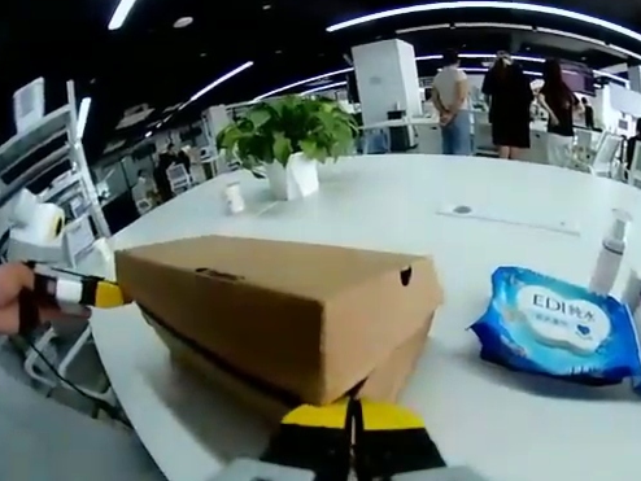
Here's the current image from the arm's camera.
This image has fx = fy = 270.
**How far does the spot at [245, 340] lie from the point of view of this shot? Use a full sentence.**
The spot at [245, 340] appears at a camera distance of 0.10 metres.

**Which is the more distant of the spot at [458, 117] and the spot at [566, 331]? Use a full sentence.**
When the spot at [458, 117] and the spot at [566, 331] are compared by camera distance, the farther is the spot at [458, 117].

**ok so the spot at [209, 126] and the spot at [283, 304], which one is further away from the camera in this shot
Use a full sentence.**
Measured from the camera, the farther of the spot at [209, 126] and the spot at [283, 304] is the spot at [209, 126].

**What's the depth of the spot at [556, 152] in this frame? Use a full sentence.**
From the lens, the spot at [556, 152] is about 1.80 metres away.

